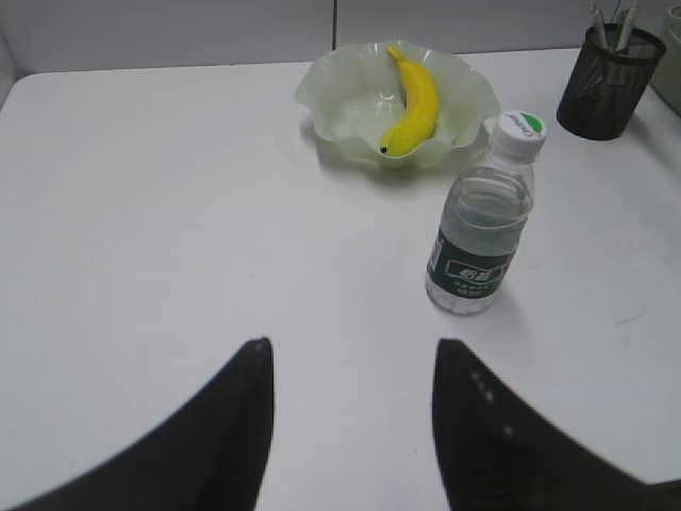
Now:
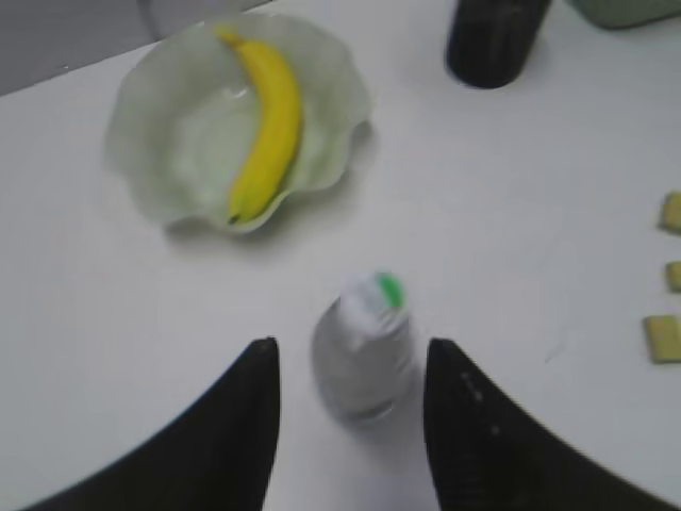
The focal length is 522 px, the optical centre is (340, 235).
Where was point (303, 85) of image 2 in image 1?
[442, 100]
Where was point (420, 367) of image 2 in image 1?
[507, 292]
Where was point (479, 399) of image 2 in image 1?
on the gripper
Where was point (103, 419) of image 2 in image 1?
[244, 263]
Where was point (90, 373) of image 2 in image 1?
[241, 233]
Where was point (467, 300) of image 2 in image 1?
[554, 259]
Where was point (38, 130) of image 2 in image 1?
[237, 90]
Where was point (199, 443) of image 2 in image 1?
on the gripper
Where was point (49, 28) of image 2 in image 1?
[269, 26]
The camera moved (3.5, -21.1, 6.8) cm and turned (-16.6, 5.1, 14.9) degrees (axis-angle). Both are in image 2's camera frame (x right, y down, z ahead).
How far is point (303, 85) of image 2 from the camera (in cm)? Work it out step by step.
In image 1: (442, 100)
Lens distortion: small
Corrected for the turn = (442, 100) rotated by (16.6, -5.1, -14.9) degrees = (341, -95)
Shift in y = -95 - 85 = -180 px
Pixels from centre = -95 - 235 = -330 px
Depth = (focal length * move down - pixels from centre * move ahead) / shift = (522 * (-21.1) - (-330) * 6.8) / (-180) = (-11014.2 - (-2244)) / (-180) = -8770.2 / (-180) = 48.7 cm
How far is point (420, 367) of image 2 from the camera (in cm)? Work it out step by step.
In image 1: (507, 292)
Lens distortion: small
Corrected for the turn = (507, 292) rotated by (16.6, -5.1, -14.9) degrees = (450, 102)
Shift in y = 102 - 367 = -265 px
Pixels from centre = 102 - 235 = -133 px
Depth = (focal length * move down - pixels from centre * move ahead) / shift = (522 * (-21.1) - (-133) * 6.8) / (-265) = (-11014.2 - (-904.4)) / (-265) = -10109.8 / (-265) = 38.2 cm
